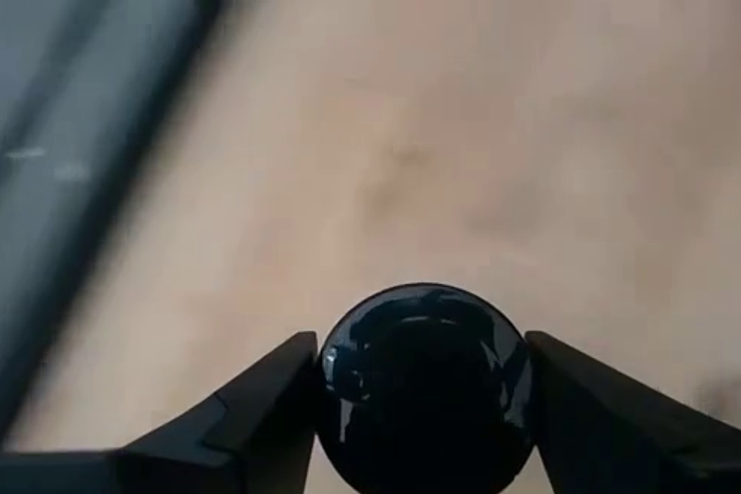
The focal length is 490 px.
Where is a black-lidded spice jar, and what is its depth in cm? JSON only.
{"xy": [425, 396], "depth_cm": 8.9}
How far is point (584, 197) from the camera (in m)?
0.220
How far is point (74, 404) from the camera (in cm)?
23.8
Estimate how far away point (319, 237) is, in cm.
23.6
